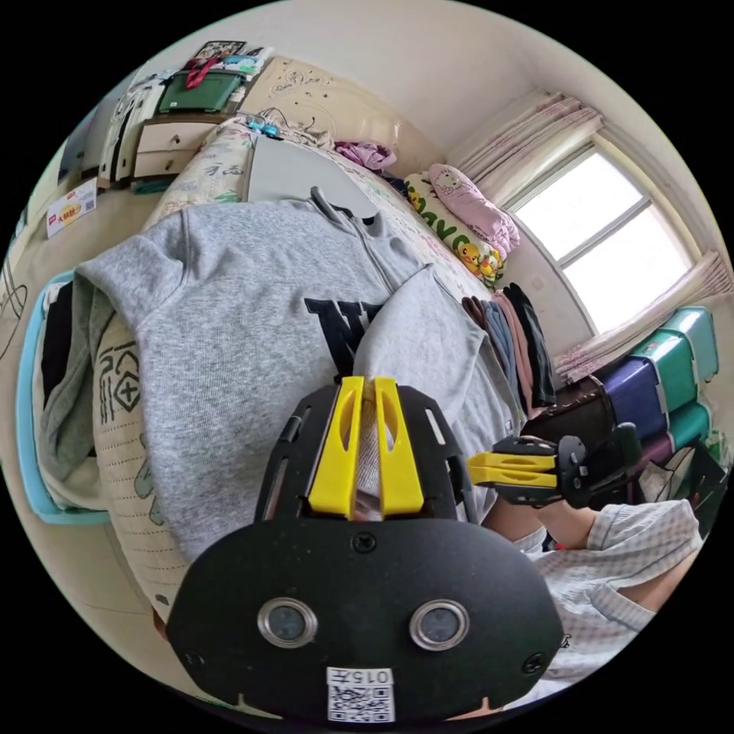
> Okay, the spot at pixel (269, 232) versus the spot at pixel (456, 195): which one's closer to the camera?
the spot at pixel (269, 232)
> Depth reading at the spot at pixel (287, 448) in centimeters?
around 8 cm
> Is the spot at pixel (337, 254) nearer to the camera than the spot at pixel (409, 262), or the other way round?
the spot at pixel (337, 254)
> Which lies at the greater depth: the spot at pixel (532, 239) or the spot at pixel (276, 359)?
the spot at pixel (532, 239)
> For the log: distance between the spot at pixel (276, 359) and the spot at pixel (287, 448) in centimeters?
around 14 cm
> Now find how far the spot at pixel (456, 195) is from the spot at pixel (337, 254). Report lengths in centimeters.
around 143 cm
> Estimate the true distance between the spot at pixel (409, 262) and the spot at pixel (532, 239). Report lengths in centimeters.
around 173 cm
